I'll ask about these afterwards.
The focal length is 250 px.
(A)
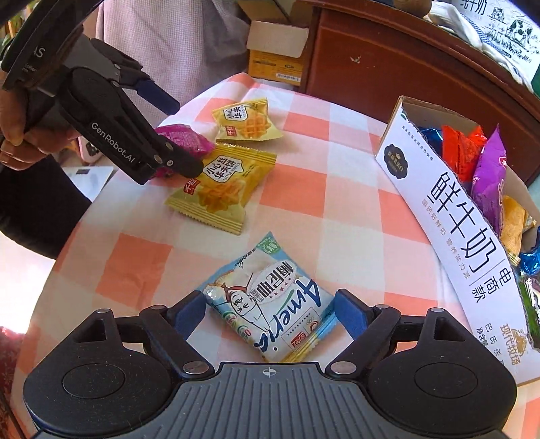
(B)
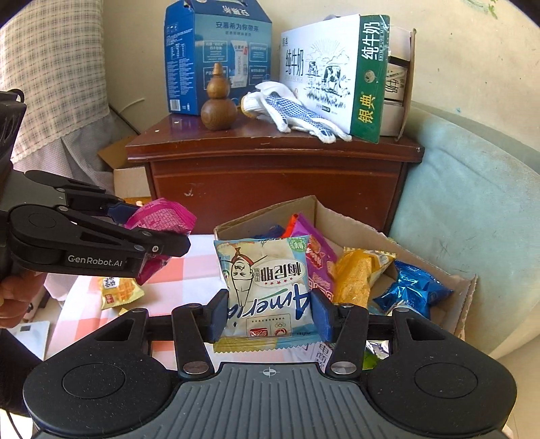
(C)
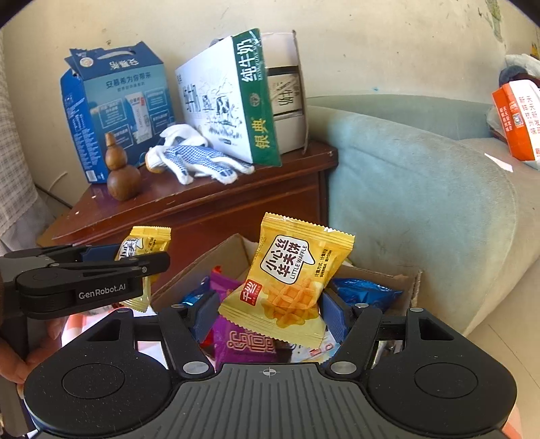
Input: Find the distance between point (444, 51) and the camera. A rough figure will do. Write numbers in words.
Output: Seventy-one centimetres
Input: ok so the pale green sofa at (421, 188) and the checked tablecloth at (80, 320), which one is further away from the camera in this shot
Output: The checked tablecloth
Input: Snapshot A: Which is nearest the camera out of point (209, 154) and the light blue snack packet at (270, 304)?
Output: The light blue snack packet at (270, 304)
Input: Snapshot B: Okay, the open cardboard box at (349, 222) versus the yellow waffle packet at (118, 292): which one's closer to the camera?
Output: The yellow waffle packet
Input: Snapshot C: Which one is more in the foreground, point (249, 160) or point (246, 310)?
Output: Point (246, 310)
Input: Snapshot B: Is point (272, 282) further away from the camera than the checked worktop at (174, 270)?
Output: No
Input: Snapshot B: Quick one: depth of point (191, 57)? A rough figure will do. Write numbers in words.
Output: Thirty-nine centimetres
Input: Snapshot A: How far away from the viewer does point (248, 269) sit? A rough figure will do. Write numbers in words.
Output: Fourteen centimetres
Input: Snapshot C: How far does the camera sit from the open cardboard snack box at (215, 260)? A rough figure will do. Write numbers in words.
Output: Thirty-eight centimetres
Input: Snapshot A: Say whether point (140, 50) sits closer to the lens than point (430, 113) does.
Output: No
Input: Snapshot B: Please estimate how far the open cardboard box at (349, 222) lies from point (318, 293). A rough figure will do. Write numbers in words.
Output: Twenty-seven centimetres
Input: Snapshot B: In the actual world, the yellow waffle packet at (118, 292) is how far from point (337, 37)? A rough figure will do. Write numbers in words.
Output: Fifty centimetres
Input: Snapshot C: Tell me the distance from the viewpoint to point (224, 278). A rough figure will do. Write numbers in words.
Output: Twenty-seven centimetres
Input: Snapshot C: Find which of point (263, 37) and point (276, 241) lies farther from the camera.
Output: Point (263, 37)
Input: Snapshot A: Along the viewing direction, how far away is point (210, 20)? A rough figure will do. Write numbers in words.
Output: Thirty-four centimetres
